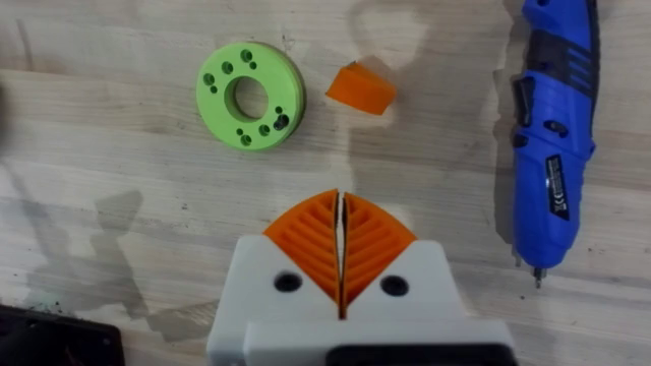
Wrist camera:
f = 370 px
1. What distance separates the wedge near column 361, row 89 from the camera? Roughly is fine.
9 in.
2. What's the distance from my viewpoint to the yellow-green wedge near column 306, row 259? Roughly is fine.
I can't find the yellow-green wedge in this picture.
